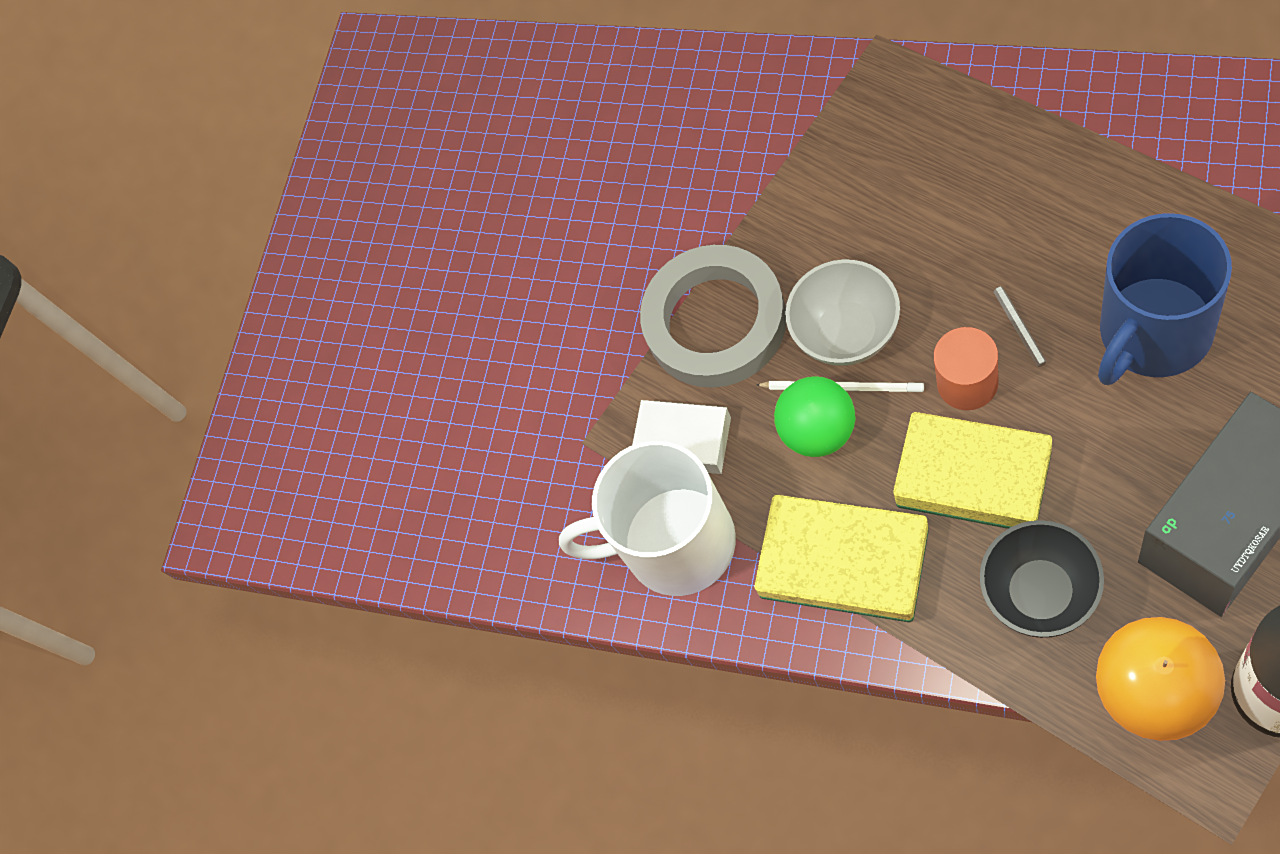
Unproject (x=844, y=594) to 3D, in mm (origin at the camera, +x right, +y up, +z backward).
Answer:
(146, -120, -1124)

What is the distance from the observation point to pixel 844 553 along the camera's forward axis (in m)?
1.14

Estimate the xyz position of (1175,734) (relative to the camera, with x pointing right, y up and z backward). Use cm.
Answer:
(34.8, -20.0, -101.9)

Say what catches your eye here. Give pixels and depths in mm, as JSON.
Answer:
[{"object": "cylinder", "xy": [966, 368], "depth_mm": 1140}]

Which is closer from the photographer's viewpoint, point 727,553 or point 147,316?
point 727,553

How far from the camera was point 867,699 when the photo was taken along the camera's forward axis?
1.98m

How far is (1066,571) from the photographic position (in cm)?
111.6

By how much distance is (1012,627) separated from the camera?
108.0cm

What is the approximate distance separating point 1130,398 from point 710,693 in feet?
3.22

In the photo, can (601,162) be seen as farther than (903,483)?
Yes

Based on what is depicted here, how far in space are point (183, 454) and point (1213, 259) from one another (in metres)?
1.65

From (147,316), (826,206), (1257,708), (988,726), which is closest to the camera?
(1257,708)

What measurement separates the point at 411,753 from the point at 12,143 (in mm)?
1299

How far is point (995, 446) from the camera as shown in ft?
3.72

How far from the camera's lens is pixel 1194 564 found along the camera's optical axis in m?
1.03

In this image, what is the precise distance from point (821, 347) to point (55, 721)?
1.47 meters

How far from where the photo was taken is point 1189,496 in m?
1.04

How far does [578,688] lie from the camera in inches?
81.45
